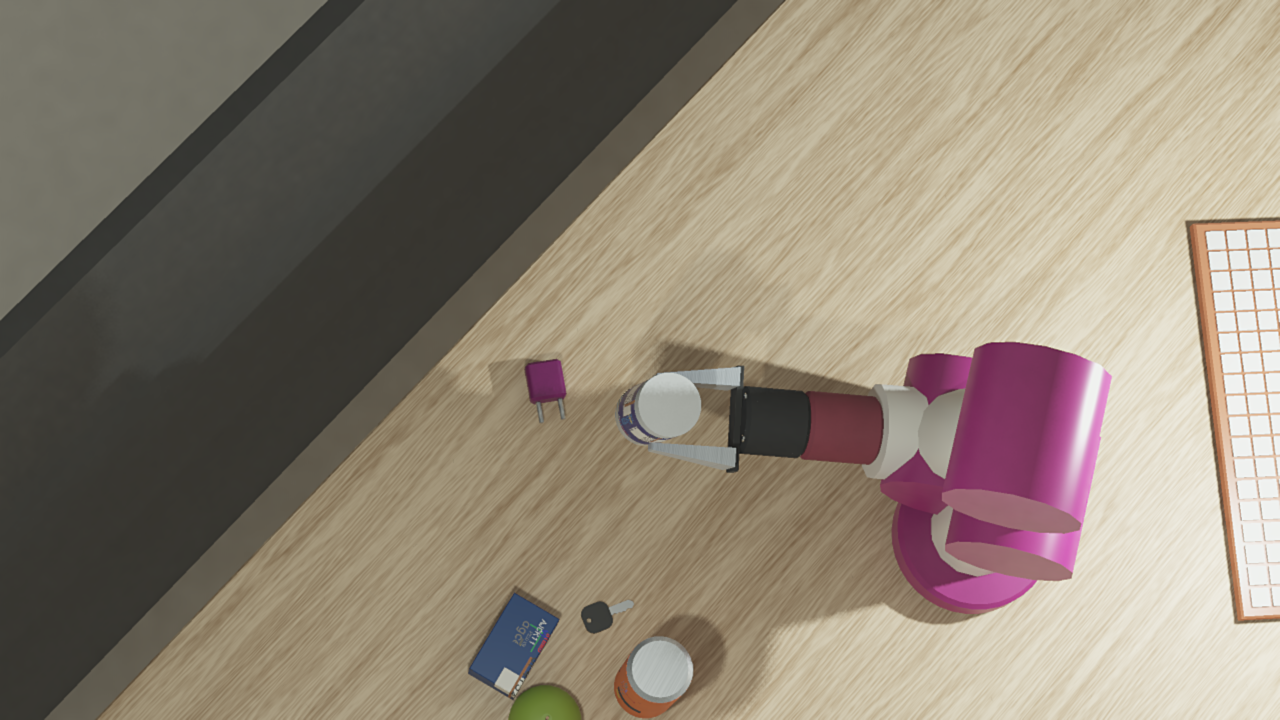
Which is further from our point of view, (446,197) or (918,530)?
(446,197)

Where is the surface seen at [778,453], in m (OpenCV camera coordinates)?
(0.113, 0.076, 1.995)

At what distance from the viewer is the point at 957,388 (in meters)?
1.999

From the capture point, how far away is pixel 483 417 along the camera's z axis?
211.9 centimetres

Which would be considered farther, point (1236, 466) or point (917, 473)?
point (1236, 466)

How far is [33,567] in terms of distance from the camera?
226.3 cm

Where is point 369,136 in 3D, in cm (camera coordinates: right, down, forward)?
(-23.5, -19.4, 212.6)

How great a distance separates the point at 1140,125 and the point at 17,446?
103.6 cm

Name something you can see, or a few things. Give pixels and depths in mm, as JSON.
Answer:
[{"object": "box", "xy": [513, 646], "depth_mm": 2036}, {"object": "can", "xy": [653, 677], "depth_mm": 1944}]

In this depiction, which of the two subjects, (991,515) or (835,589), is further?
(835,589)

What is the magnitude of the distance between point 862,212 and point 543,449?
36.0 centimetres

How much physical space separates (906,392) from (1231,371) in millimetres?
347

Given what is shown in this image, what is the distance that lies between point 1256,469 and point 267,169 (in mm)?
898

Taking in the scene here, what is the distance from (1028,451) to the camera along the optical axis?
1.725m

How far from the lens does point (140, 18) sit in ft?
9.972

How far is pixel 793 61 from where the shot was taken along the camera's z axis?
2.224 metres

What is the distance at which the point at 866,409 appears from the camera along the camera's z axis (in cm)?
200.0

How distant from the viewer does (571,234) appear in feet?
7.106
